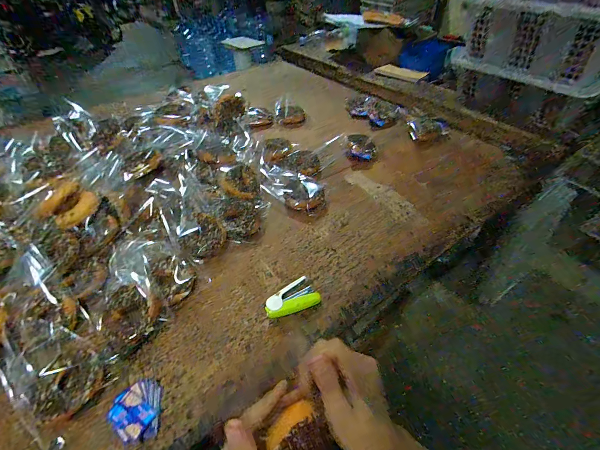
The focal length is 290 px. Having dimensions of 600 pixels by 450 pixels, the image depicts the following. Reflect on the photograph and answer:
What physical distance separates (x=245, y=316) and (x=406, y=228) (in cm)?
35.6

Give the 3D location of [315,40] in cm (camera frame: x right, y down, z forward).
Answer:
(7.8, -93.1, 145.0)

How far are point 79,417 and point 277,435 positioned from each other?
296mm

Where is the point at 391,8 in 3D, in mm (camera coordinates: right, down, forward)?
(406, -964, 1277)

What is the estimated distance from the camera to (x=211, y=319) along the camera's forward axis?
1.504 feet

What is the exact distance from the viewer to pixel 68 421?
0.37 metres

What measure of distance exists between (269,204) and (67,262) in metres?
0.37

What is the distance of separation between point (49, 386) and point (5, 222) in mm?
312

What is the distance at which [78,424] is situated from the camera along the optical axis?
14.48 inches

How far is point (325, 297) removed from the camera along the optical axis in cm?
48.1

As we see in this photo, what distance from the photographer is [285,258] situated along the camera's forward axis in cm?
54.3

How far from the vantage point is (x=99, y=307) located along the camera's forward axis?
471 mm

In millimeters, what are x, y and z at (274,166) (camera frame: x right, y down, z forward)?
(-64, -147, 720)

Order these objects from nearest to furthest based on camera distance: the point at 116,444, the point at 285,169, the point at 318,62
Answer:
the point at 116,444
the point at 285,169
the point at 318,62

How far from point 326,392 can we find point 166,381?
0.26m

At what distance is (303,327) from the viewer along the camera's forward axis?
447mm

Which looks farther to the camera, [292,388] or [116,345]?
[116,345]

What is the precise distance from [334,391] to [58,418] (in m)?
0.37

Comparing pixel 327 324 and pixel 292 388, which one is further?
pixel 327 324

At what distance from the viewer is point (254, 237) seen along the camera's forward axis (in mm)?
571

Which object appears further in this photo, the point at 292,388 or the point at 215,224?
the point at 215,224

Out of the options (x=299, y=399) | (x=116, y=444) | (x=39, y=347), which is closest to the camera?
(x=299, y=399)

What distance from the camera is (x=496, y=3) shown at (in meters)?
0.66
